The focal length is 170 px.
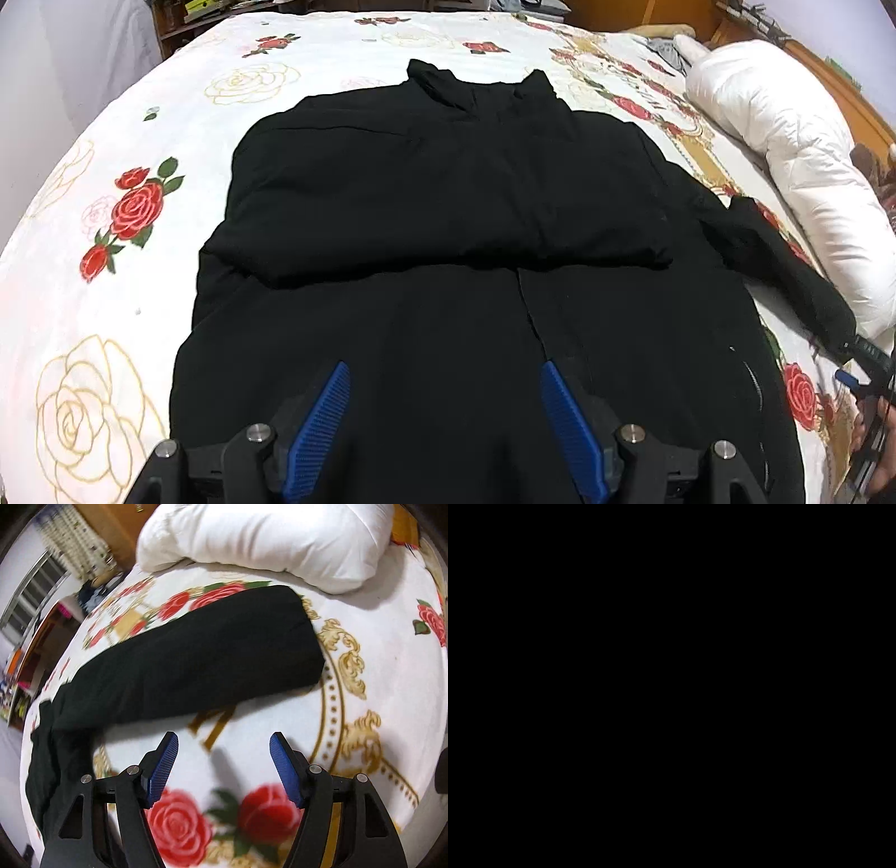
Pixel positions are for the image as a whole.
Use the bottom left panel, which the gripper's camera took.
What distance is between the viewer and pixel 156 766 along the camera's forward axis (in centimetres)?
7.8

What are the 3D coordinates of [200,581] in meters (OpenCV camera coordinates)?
(-0.055, -0.264, 0.346)

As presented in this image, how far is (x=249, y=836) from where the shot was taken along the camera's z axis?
10.2 centimetres

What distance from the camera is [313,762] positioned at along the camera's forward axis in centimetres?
11.3

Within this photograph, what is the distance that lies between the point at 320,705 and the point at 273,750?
0.061 metres

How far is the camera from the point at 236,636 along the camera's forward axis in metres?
0.143

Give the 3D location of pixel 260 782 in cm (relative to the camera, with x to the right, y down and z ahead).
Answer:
(3.0, 7.3, 12.3)

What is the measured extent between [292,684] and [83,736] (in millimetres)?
293

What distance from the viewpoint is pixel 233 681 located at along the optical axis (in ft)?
0.463

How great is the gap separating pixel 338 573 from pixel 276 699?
0.175m

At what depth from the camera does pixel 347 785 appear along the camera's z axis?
0.059m

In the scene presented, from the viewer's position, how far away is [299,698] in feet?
0.465

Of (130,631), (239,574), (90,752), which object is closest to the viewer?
(90,752)

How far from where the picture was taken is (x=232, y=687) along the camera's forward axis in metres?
0.142

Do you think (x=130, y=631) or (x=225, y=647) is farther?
(x=130, y=631)

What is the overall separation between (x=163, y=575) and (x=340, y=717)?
2.166ft

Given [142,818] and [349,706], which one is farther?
[349,706]
